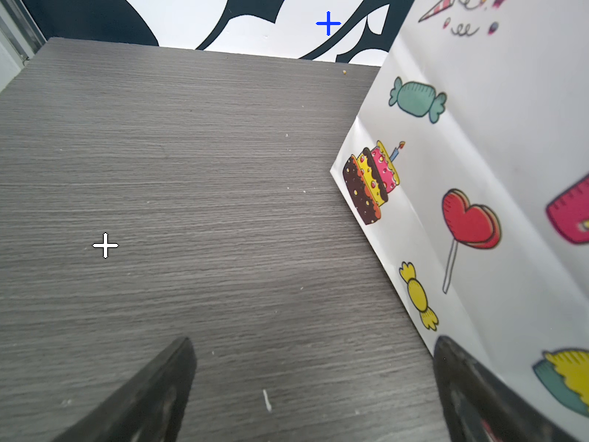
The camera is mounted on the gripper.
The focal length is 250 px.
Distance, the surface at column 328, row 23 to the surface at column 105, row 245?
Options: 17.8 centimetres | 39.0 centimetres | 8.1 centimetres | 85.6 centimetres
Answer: 39.0 centimetres
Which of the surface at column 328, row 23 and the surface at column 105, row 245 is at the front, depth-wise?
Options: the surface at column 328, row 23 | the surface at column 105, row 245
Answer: the surface at column 105, row 245
